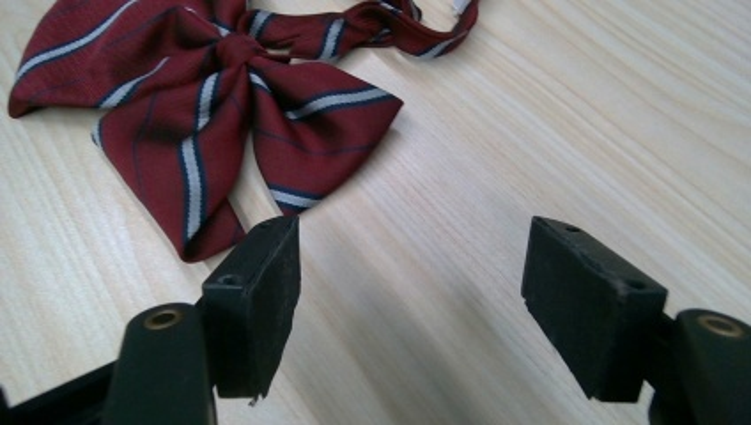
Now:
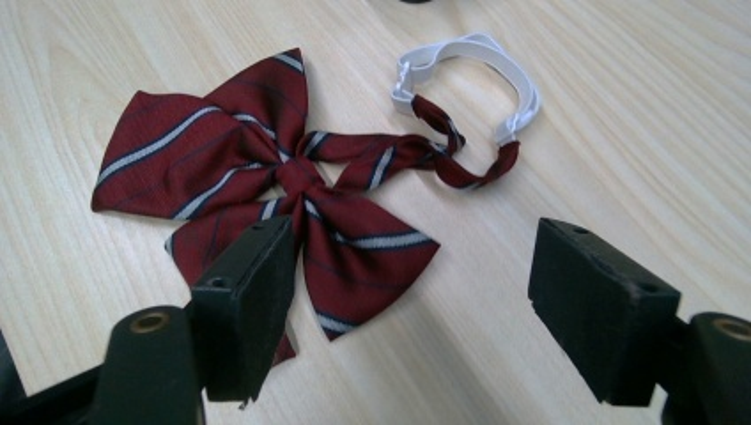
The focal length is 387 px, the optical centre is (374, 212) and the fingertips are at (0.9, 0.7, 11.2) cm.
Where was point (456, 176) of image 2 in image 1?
[416, 40]
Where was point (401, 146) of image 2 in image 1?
[353, 17]
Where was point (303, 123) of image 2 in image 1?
[244, 0]
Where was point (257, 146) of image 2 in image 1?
[194, 25]
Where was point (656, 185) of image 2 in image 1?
[630, 41]
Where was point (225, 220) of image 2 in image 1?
[160, 103]
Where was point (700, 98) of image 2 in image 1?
out of view
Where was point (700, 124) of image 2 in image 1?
out of view
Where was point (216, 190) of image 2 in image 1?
[149, 75]
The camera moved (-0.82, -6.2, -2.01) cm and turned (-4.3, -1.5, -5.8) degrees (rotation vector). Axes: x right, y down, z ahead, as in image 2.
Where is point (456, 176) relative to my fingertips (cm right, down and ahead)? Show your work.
In image 1: (416, 40)
Lens distortion: small
With the camera's turn undone = (416, 40) rotated by (4.3, 1.5, 5.8) degrees = (447, 9)
Shift in y = 9 - 176 = -167 px
Pixels from centre = 9 - 212 = -203 px
Depth = (focal length · move down - pixels from centre · move ahead) / shift = (387 · (-6.2) - (-203) · (-2.01)) / (-167) = (-2399.4 - 408.03) / (-167) = -2807.43 / (-167) = 16.8 cm
Right of the camera = (x - centre x) · depth / focal length = (456 - 374) · 16.8 / 387 = 3.6 cm
Down from the camera = (y - centre y) · depth / focal length = (176 - 212) · 16.8 / 387 = -1.6 cm
Offset = (right, down, depth) - fingertips = (3.6, -1.6, 16.8) - (0.9, 0.7, 11.2) = (2.7, -2.3, 5.6) cm
Would the fingertips close on that exact spot? no
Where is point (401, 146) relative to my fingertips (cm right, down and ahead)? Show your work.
In image 1: (353, 17)
Lens distortion: small
With the camera's turn undone = (353, 17) rotated by (4.3, 1.5, 5.8) degrees = (385, -21)
Shift in y = -21 - 146 = -167 px
Pixels from centre = -21 - 212 = -233 px
Depth = (focal length · move down - pixels from centre · move ahead) / shift = (387 · (-6.2) - (-233) · (-2.01)) / (-167) = (-2399.4 - 468.33) / (-167) = -2867.73 / (-167) = 17.2 cm
Right of the camera = (x - centre x) · depth / focal length = (401 - 374) · 17.2 / 387 = 1.2 cm
Down from the camera = (y - centre y) · depth / focal length = (146 - 212) · 17.2 / 387 = -2.9 cm
Offset = (right, down, depth) - fingertips = (1.2, -2.9, 17.2) - (0.9, 0.7, 11.2) = (0.3, -3.6, 6.0) cm
Would the fingertips close on that exact spot? no
